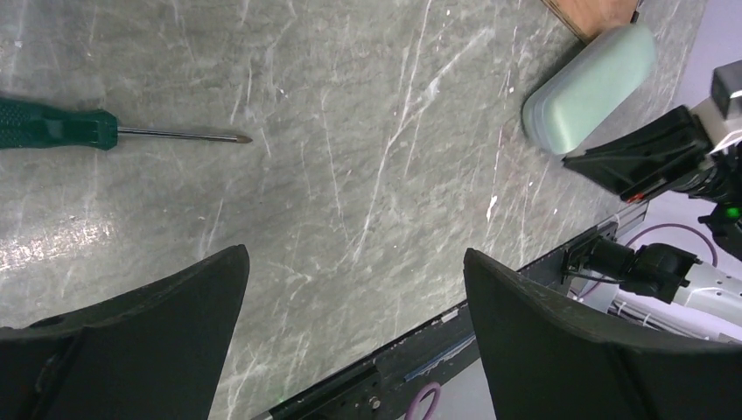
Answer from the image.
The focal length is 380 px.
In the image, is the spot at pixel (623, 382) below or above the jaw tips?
Below
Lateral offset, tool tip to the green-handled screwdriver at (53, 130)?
Left: 14 cm
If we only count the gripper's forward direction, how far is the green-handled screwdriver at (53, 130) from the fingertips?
5 cm
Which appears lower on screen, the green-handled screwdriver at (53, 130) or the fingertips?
The fingertips
